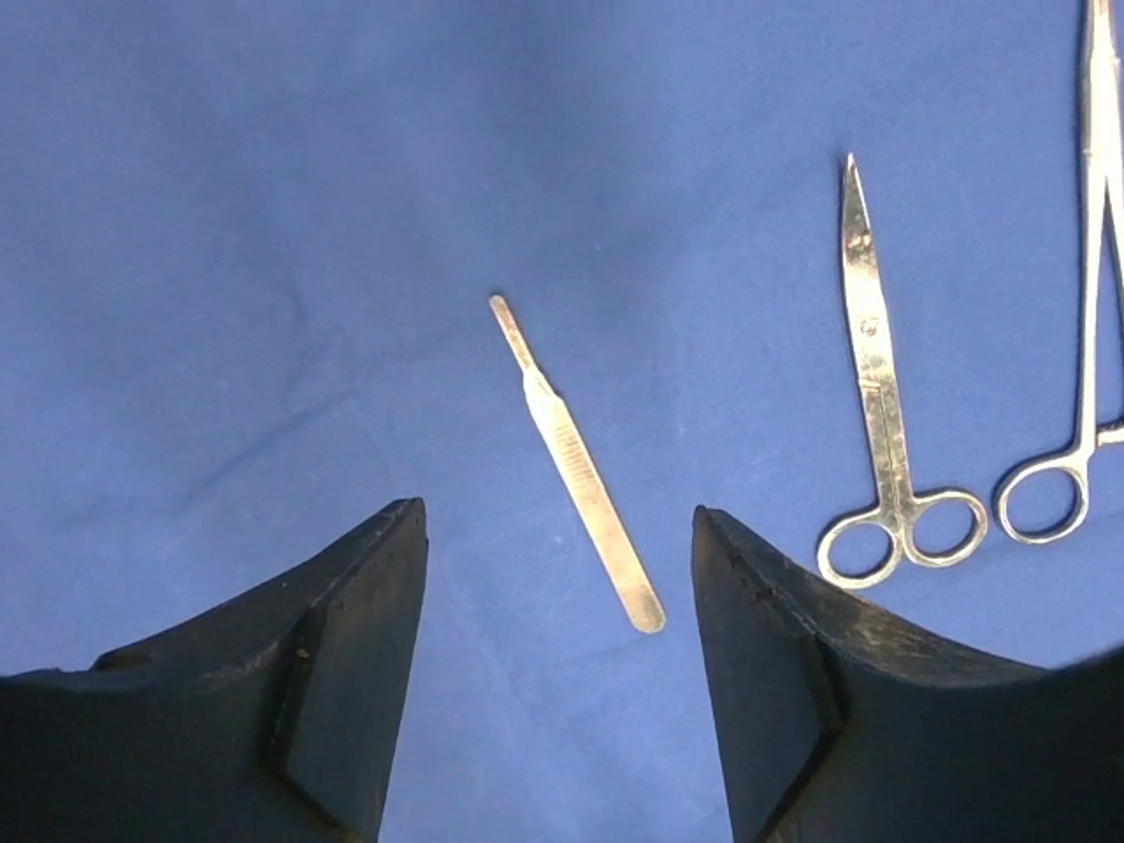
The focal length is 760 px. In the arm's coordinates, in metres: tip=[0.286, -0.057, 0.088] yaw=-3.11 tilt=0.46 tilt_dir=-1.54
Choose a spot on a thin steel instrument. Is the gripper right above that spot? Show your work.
Thin steel instrument: pixel (1103, 194)
Going straight down, the gripper lands at: (558, 386)
Offset right in the image ~ 0.139 m
Offset up in the image ~ 0.054 m
Image right, in the arm's axes = (cos(yaw), sin(yaw)) = (cos(-3.11), sin(-3.11)) = (-1.000, -0.032)
Image up, in the arm's axes = (-sin(yaw), cos(yaw)) = (0.032, -1.000)
Move = offset right * image right + offset up * image up = 0.139 * (-1.000, -0.032) + 0.054 * (0.032, -1.000) = (-0.137, -0.058) m
New position = tip + move = (0.286, -0.057) + (-0.137, -0.058) = (0.149, -0.115) m
Distance to move = sqrt((-0.137)**2 + (-0.058)**2) = 0.149 m
Lined up (within 0.02 m)? 0.149 >= 0.02, so no
